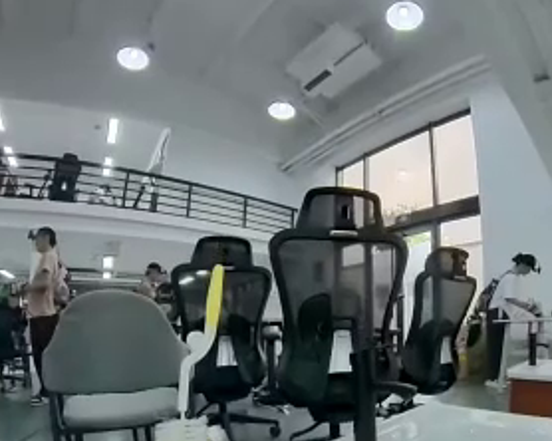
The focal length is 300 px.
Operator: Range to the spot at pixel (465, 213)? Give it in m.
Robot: Roughly 3.986 m.
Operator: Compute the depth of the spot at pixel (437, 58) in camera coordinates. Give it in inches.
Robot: Roughly 169.8 in.
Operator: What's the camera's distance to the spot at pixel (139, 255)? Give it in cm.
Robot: Roughly 545.9 cm.
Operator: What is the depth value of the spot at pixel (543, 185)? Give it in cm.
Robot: Roughly 297.9 cm.
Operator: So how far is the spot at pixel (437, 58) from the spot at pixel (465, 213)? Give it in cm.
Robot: Roughly 249.6 cm.
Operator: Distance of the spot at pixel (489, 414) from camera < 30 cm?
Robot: Nope.
